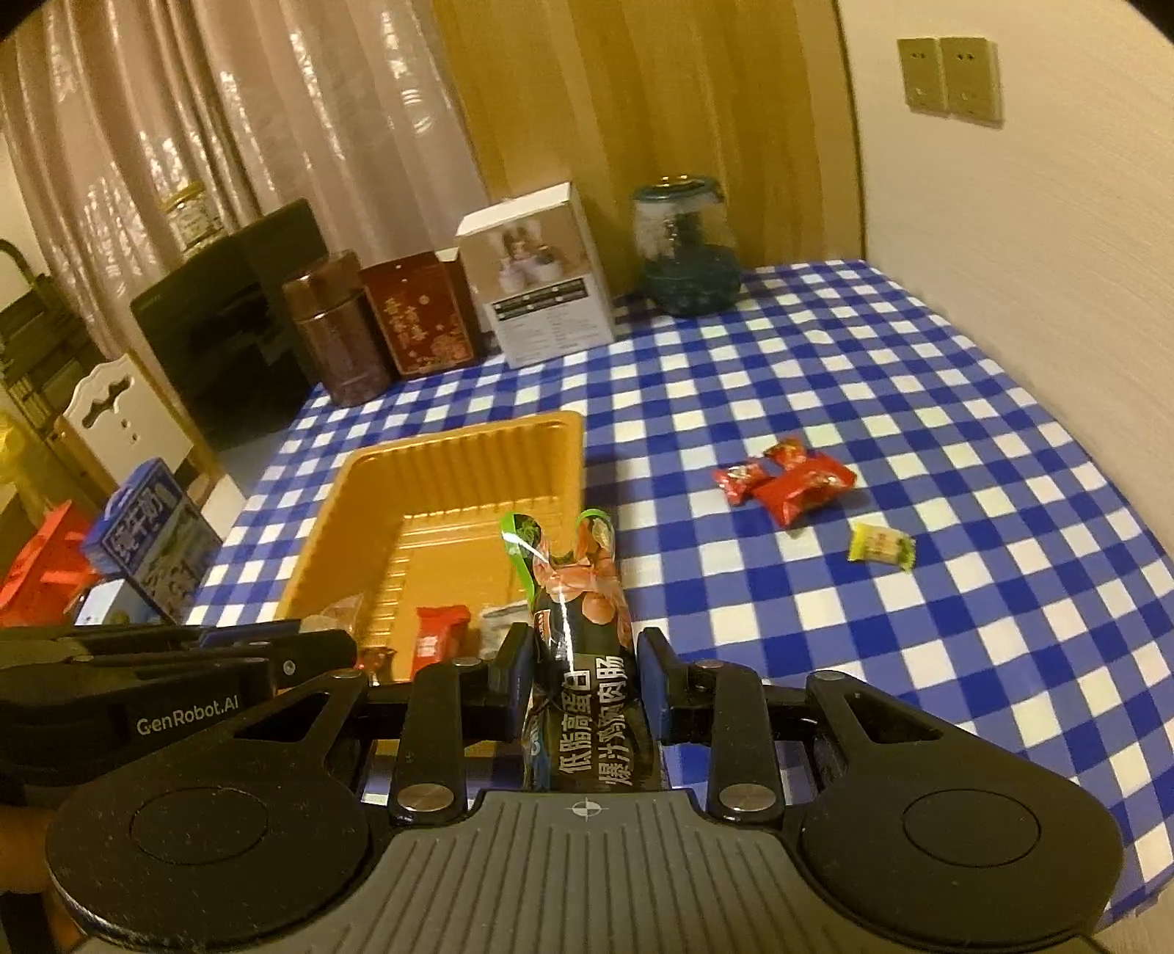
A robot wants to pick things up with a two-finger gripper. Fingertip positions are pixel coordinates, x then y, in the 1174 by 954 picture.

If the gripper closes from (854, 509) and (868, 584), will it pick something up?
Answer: No

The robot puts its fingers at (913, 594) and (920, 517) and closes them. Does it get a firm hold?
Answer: No

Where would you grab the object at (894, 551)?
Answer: [[879, 574], [884, 521]]

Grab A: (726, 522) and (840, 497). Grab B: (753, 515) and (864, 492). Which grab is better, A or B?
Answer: B

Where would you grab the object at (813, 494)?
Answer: [[751, 513], [863, 490]]

